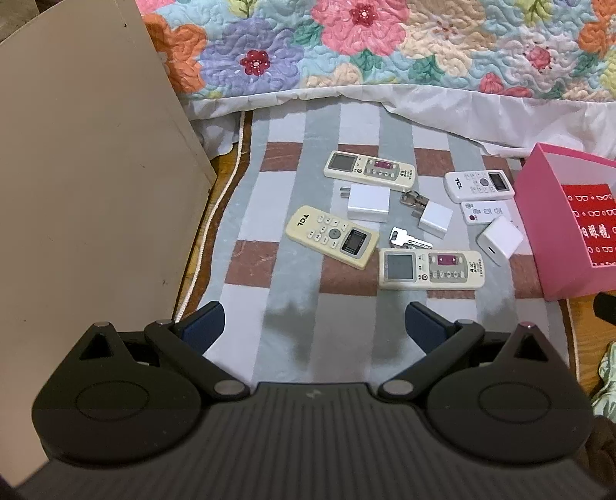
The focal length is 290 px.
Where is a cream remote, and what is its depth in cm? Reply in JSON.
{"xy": [326, 233], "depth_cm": 39.4}
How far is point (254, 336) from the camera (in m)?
0.348
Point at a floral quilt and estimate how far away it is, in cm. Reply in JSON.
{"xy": [302, 56], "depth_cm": 41.3}
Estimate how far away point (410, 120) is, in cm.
49.1
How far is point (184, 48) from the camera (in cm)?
34.1
